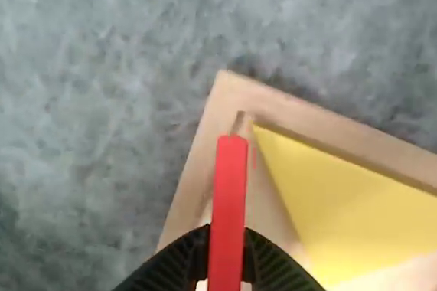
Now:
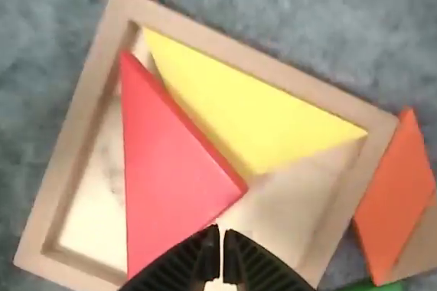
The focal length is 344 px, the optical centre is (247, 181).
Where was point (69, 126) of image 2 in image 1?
[174, 217]
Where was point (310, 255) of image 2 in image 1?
out of view
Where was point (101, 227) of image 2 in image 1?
out of view
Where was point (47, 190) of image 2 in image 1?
hidden
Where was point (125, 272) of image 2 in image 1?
out of view
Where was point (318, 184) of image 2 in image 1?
out of view
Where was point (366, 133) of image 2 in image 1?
out of view
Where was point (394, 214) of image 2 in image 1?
out of view
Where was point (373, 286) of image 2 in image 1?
out of view
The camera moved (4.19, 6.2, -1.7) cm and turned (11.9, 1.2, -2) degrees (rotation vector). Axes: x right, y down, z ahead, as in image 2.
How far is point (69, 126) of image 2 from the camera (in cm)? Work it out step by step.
Same point in image 1: (174, 217)
Lens distortion: small
Corrected for the turn = (174, 217) rotated by (-11.9, -1.2, 2) degrees = (160, 289)
Disparity in y = 289 − 126 = 163 px
Pixels from centre = 289 − 181 = 108 px
Depth = (focal length × move down − pixels from centre × move ahead) ÷ disparity = (344 × 6.2 − 108 × (-1.7)) ÷ 163 = (2132.8 − (-183.6)) ÷ 163 = 2316.4 ÷ 163 = 14.2 cm
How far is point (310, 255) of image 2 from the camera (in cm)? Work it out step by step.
Same point in image 1: out of view, so can't triangulate
Depth ≈ 14.3 cm
